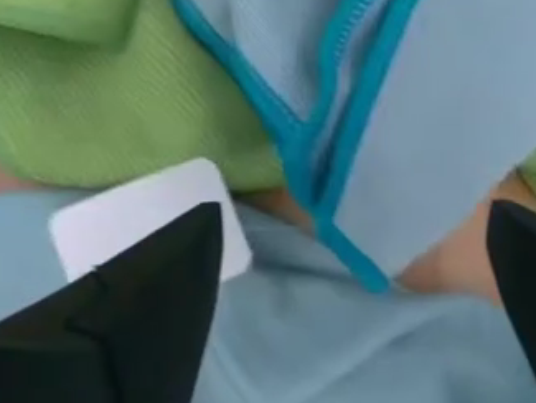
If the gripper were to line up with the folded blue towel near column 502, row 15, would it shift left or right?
Relative to my fingers, the folded blue towel near column 502, row 15 is on my right.
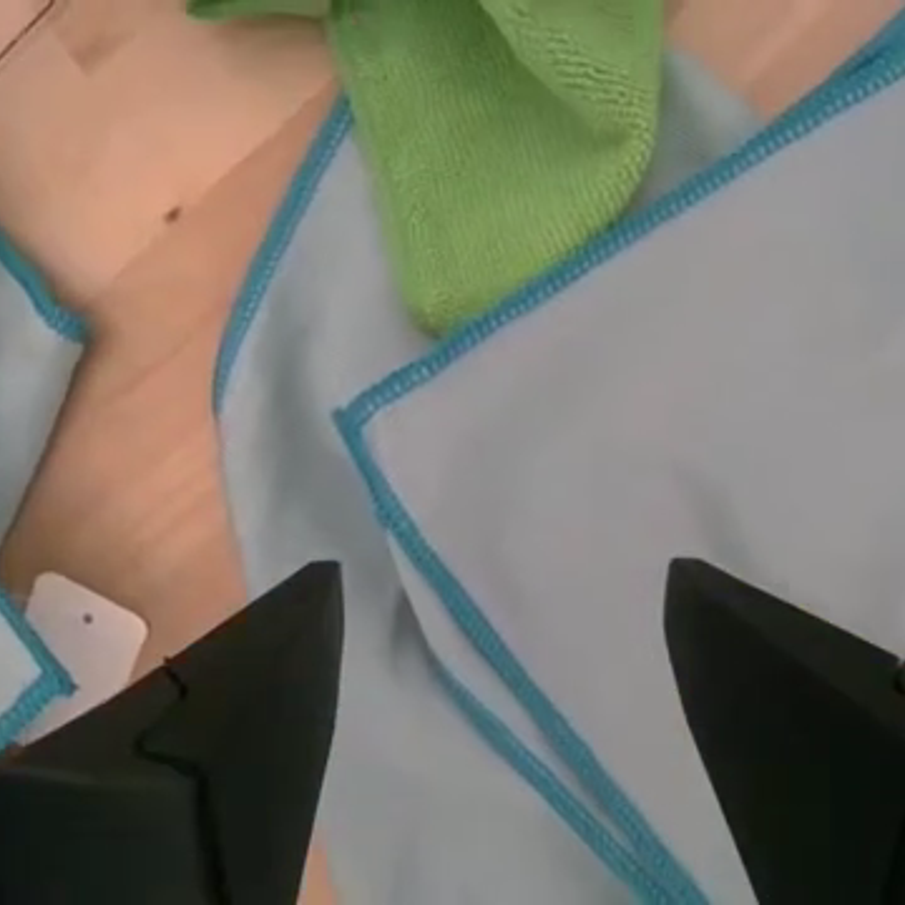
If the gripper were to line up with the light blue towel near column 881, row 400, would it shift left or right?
Relative to my fingers, the light blue towel near column 881, row 400 is on my right.
